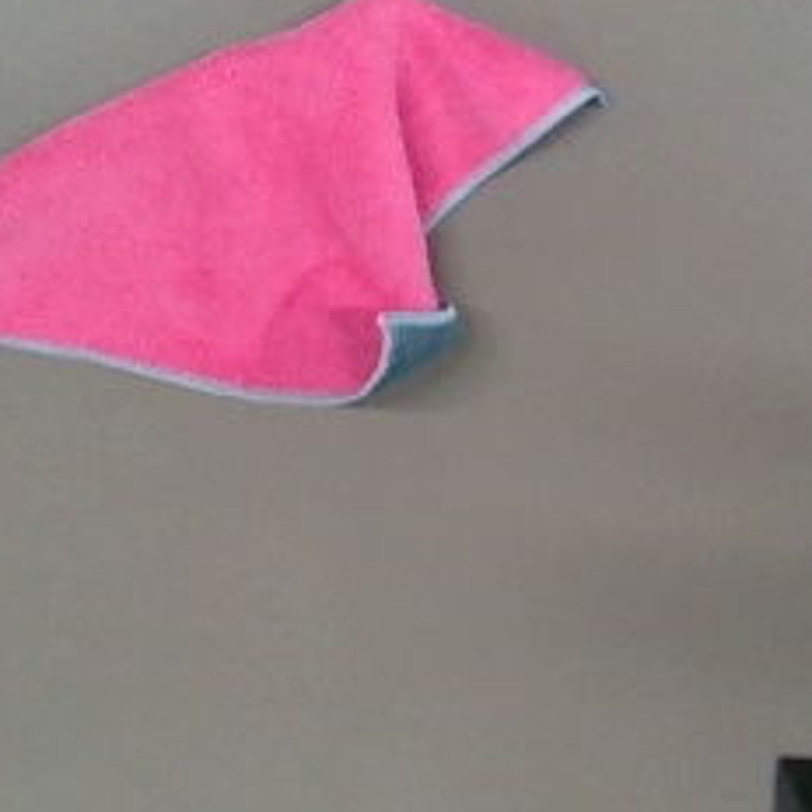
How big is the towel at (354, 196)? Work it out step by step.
Real size ≈ 26.8 cm
Opposite edges: (13, 348), (595, 89)
Size in pixels = sqrt((595 - 13)^2 + (348 - 89)^2) = 637 px
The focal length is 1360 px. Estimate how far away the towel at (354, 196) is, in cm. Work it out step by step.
Distance from the camera = focal length * real size / size in pixels = 1360 * 26.8 / 637 = 57.2 cm
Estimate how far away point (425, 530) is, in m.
0.594
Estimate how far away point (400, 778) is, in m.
0.614
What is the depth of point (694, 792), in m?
0.617
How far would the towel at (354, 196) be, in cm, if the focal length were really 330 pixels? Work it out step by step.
Distance from the camera = focal length * real size / size in pixels = 330 * 26.8 / 637 = 13.9 cm
